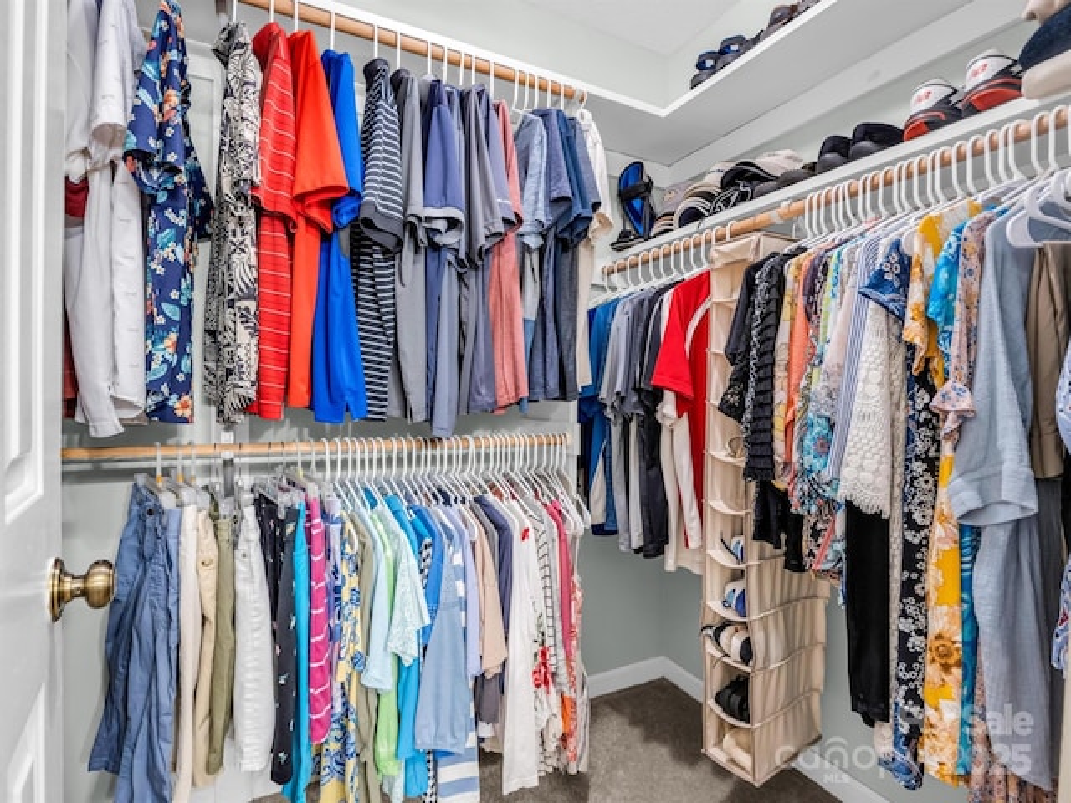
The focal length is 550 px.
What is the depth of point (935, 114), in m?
1.225
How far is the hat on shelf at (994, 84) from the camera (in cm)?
110.4
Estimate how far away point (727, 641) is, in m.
1.520
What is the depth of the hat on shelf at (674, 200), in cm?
214.8
